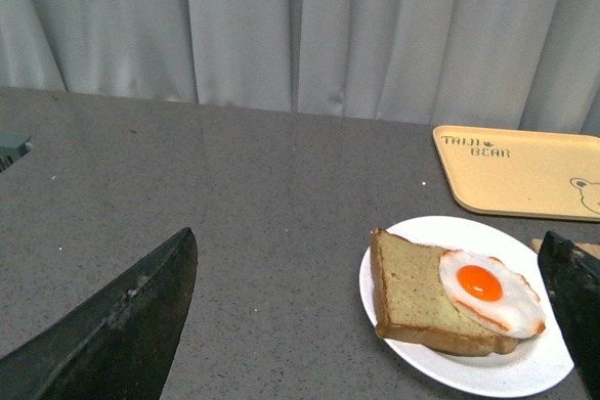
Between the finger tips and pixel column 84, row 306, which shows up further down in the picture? In the picture, pixel column 84, row 306 appears further down.
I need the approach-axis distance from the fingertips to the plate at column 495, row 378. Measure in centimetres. The plate at column 495, row 378: 11.9 centimetres.
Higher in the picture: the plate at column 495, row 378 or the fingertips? In the picture, the fingertips appear higher than the plate at column 495, row 378.
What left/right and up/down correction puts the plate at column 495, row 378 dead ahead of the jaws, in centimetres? You'd go 12.5 centimetres to the right and 24.3 centimetres down.
